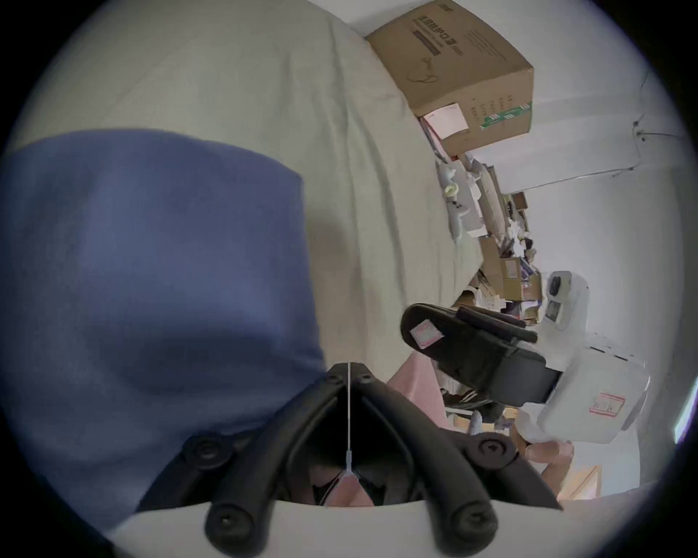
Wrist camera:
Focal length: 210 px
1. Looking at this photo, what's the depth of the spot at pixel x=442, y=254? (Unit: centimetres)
37.9 centimetres.
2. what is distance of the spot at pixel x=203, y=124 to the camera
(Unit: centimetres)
8.9 centimetres.
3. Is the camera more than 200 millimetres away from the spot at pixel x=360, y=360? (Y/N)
N.
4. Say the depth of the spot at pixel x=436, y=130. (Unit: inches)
25.3 inches.
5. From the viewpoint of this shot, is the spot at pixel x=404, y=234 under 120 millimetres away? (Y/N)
N.
